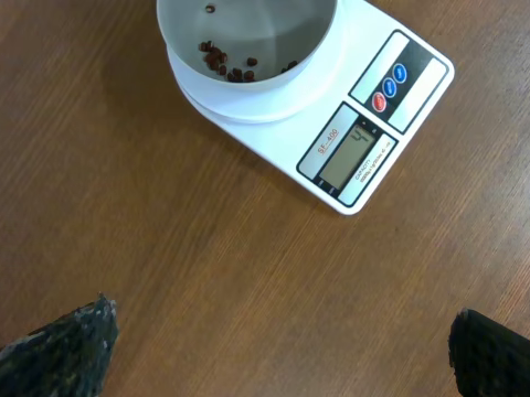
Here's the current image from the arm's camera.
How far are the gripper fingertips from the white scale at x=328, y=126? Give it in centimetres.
21.5
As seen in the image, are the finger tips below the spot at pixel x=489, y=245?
yes
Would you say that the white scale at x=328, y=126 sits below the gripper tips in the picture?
no
